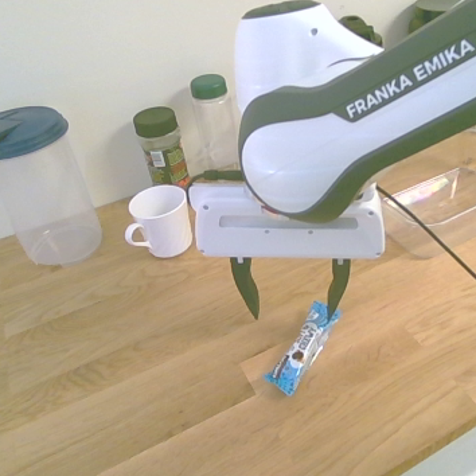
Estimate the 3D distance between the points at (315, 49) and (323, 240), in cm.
20.1
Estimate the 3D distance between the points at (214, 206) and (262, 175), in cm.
18.7
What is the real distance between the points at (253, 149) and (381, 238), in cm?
22.4
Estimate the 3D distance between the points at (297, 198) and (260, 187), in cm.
3.0
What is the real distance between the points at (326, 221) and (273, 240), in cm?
18.4
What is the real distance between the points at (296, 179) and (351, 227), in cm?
20.3
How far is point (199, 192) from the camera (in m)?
0.54
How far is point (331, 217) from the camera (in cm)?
36.5
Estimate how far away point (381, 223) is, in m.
0.53
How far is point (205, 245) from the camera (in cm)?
55.5
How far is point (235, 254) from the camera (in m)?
0.56
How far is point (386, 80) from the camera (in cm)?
29.5
